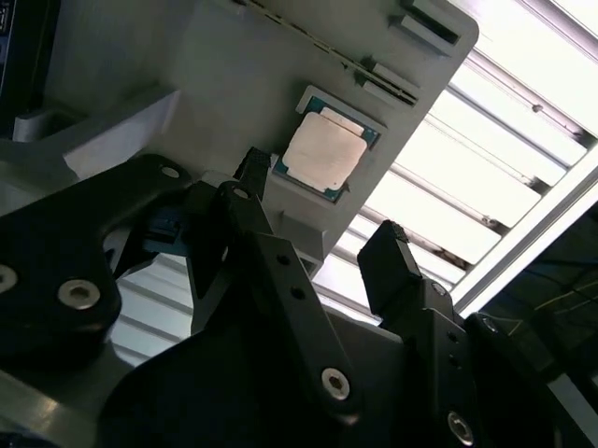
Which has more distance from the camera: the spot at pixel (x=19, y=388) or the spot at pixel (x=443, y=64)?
In terms of distance to the camera, between the spot at pixel (x=443, y=64) and the spot at pixel (x=19, y=388) the larger belongs to the spot at pixel (x=443, y=64).
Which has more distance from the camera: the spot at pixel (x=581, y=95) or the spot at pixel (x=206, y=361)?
In terms of distance to the camera, between the spot at pixel (x=206, y=361) and the spot at pixel (x=581, y=95) the larger belongs to the spot at pixel (x=581, y=95).
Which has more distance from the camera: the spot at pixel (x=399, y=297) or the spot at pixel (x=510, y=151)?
In terms of distance to the camera, between the spot at pixel (x=510, y=151) and the spot at pixel (x=399, y=297) the larger belongs to the spot at pixel (x=510, y=151).
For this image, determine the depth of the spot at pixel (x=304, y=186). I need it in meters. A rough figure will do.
The camera's distance to the spot at pixel (x=304, y=186) comes out to 0.24 m.
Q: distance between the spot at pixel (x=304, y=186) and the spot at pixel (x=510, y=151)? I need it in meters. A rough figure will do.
The distance of the spot at pixel (x=304, y=186) from the spot at pixel (x=510, y=151) is about 0.14 m.
